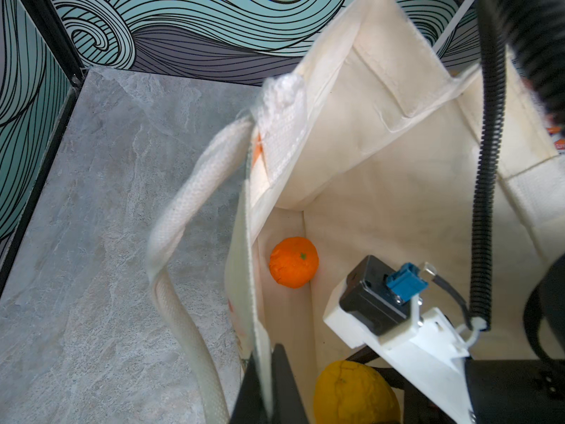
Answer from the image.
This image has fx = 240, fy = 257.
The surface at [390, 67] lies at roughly 15 cm from the camera.
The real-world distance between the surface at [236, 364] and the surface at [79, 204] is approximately 32 cm.
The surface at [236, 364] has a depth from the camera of 31 cm.
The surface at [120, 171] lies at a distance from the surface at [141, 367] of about 28 cm.
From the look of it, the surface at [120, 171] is 38 cm from the camera.
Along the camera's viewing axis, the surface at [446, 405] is 14 cm out.
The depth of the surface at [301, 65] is 11 cm.
